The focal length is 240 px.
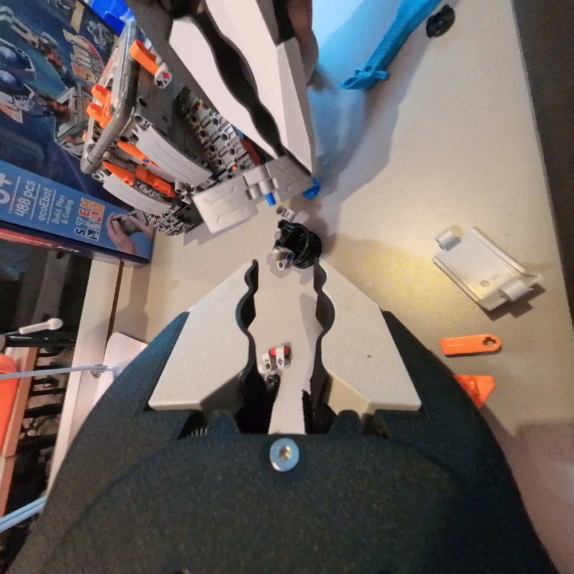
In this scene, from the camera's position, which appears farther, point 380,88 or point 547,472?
point 380,88

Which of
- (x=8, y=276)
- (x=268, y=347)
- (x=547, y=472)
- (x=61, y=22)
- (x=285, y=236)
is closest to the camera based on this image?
(x=547, y=472)

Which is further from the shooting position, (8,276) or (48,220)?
(8,276)

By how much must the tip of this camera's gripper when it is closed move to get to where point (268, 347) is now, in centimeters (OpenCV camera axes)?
(-1.5, 6.5, 4.5)

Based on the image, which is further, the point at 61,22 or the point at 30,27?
the point at 61,22

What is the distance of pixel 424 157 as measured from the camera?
0.15m

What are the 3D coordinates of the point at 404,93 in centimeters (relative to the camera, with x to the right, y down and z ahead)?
(8.0, -13.3, 16.5)

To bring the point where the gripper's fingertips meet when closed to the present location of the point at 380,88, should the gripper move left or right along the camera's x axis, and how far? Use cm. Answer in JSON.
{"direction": "right", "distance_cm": 6.8}

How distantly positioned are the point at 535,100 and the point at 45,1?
19.38 inches

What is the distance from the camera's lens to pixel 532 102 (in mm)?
123

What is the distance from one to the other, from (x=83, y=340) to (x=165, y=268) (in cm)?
29.9

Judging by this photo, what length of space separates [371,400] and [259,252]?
0.18 m

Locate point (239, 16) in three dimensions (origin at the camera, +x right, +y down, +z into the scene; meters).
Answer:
(-0.021, -0.120, 0.107)

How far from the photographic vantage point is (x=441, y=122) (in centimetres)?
14.7

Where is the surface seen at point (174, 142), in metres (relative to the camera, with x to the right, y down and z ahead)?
(-0.089, -0.114, 0.190)

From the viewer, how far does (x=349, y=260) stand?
0.17 m

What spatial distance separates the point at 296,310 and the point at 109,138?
0.18 metres

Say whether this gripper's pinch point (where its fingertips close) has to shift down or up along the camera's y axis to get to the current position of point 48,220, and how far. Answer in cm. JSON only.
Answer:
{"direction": "up", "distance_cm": 5.7}

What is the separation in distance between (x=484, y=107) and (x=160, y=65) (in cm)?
21.0

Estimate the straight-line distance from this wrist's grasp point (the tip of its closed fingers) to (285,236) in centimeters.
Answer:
2.4

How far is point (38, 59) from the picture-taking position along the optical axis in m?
0.27

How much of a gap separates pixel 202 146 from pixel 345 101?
0.401 ft

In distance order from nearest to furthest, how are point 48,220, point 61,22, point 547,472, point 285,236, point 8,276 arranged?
point 547,472, point 285,236, point 48,220, point 61,22, point 8,276

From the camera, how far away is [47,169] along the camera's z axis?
0.27 m

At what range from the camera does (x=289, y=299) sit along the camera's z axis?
193 mm

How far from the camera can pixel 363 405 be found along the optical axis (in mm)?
63

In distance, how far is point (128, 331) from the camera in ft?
1.16
